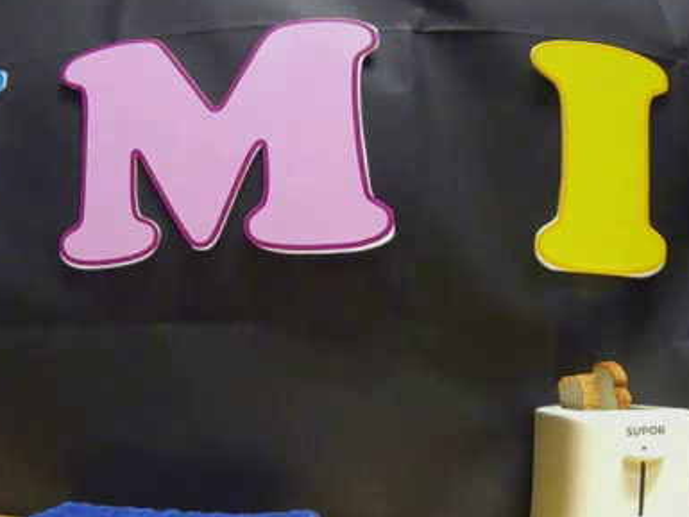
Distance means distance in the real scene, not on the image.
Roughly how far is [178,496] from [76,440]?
0.496ft

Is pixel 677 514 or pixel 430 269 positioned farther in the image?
pixel 430 269

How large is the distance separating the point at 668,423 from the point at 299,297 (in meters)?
0.392

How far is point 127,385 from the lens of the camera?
2.014 ft

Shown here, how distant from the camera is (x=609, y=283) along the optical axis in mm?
592

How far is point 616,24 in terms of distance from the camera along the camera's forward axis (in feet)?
1.989

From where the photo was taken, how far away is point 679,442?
1.255 ft

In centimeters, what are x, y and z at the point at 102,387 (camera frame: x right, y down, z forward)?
(-28.4, 16.2, 61.4)

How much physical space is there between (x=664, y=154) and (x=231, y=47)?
507 millimetres

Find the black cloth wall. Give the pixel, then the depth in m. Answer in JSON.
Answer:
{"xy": [305, 356], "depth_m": 0.610}

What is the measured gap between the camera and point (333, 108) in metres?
0.621

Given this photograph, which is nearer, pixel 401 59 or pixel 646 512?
pixel 646 512

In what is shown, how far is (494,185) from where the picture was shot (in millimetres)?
606

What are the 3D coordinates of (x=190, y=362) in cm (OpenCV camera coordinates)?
(-17.2, 12.8, 61.5)

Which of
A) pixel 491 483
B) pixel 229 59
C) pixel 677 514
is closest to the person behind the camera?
pixel 677 514

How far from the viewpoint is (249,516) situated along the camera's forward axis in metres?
0.589

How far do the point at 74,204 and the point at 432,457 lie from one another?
0.532 m

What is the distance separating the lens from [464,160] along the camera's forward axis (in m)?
0.610
